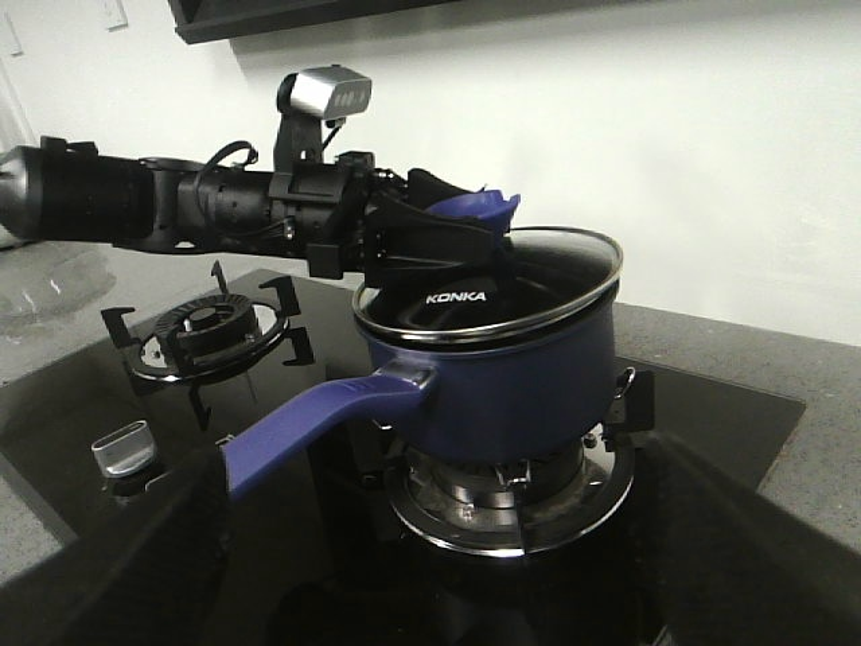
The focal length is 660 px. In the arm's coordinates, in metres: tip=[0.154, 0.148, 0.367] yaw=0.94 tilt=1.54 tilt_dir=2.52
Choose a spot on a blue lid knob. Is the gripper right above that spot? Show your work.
Blue lid knob: at (478, 209)
Where the gripper would land: below the image
Error right in the image ≈ 0.026 m
Error up in the image ≈ 0.297 m
Image right, in the arm's axes = (cos(yaw), sin(yaw)) = (cos(0.94), sin(0.94)) = (0.590, 0.808)
Image up, in the arm's axes = (-sin(yaw), cos(yaw)) = (-0.808, 0.590)
Move = error right × image right + error up × image up = 0.026 × (0.590, 0.808) + 0.297 × (-0.808, 0.590) = (-0.225, 0.196) m
Goal = tip + move = (0.154, 0.148) + (-0.225, 0.196) = (-0.071, 0.344) m
Distance to move = √((-0.225)² + 0.196²) = 0.298 m
Lined up (within 0.02 m)? 0.298 ≥ 0.02, so no
